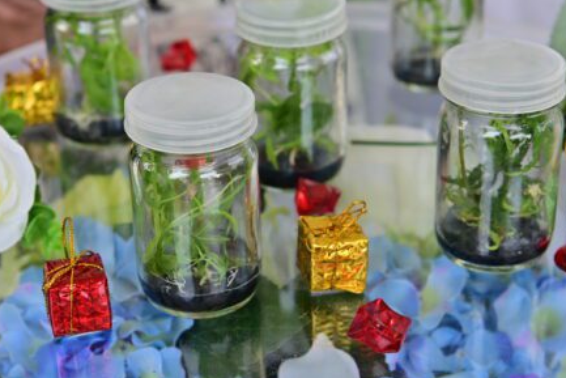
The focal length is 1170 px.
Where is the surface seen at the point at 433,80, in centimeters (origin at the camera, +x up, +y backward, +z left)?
(10, -113, -14)

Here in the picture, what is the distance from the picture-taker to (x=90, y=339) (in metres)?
0.83

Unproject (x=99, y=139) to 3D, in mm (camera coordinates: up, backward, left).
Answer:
(44, -1042, 163)

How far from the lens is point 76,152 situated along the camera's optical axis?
1051 millimetres

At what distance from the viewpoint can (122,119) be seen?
103cm

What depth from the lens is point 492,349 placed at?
808 millimetres

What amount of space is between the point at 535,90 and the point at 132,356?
329 mm

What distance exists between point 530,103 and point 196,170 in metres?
0.23

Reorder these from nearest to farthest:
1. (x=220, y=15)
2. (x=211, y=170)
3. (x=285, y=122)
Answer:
(x=211, y=170), (x=285, y=122), (x=220, y=15)

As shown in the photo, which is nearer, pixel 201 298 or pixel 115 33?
pixel 201 298

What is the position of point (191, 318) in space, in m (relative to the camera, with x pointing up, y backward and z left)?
(-0.09, -0.83, 0.07)

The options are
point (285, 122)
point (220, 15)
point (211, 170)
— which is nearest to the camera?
point (211, 170)

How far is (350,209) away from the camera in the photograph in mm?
886

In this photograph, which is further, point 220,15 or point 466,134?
point 220,15

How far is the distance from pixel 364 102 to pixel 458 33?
0.11 metres

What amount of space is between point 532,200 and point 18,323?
38cm

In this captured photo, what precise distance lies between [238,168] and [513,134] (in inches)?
7.7

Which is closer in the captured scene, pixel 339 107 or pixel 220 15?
pixel 339 107

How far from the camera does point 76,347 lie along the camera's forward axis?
82cm

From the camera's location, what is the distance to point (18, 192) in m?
0.86

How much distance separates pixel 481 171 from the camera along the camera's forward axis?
84 centimetres

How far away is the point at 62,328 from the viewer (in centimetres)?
82

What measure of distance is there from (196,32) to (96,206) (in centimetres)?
30
